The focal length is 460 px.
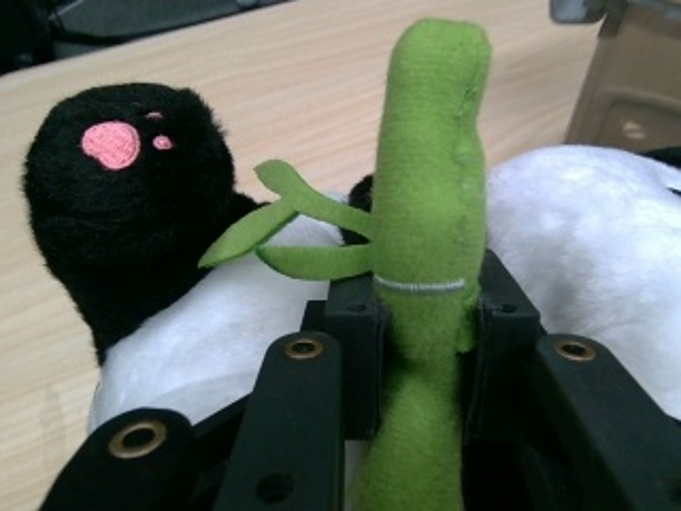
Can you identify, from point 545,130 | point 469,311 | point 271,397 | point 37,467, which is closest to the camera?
point 271,397

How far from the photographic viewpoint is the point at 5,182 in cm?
31.8

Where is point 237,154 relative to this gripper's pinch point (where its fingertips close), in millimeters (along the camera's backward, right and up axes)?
(-212, -89, 76)

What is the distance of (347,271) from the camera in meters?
0.10

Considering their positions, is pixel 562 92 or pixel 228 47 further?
pixel 228 47

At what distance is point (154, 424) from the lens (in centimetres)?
6.3

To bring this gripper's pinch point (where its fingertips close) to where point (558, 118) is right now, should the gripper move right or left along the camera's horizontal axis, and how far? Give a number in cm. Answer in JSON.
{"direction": "right", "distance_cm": 14.3}

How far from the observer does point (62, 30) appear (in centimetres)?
155.9

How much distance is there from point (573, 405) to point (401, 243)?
0.124 feet

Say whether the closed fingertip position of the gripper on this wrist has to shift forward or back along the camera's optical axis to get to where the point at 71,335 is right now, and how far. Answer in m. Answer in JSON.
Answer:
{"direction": "forward", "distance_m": 0.142}

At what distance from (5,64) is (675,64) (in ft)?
5.72

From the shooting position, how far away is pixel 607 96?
0.24 meters

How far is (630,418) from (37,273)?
1.005ft

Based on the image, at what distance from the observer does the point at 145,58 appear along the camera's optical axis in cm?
38.8

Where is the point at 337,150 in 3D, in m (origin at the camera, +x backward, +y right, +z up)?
(-0.321, -0.002, 0.073)

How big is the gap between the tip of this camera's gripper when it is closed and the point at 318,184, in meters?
0.20

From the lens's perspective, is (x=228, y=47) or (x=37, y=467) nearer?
(x=37, y=467)

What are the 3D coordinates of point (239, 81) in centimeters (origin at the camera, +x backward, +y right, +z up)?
(-36.7, -7.9, 13.7)

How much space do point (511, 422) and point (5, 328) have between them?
0.903 ft

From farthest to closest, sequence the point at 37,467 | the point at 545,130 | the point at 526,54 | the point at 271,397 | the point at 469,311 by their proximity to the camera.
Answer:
the point at 526,54
the point at 545,130
the point at 37,467
the point at 469,311
the point at 271,397

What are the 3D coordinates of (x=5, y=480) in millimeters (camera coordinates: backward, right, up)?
(-215, -150, -101)

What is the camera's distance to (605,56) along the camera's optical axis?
0.23 m

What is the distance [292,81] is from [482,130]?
0.499 feet

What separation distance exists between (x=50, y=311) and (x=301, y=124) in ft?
0.65

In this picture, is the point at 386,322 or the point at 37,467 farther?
the point at 37,467

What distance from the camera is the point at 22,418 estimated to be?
23.0 centimetres

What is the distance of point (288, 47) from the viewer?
1.276ft
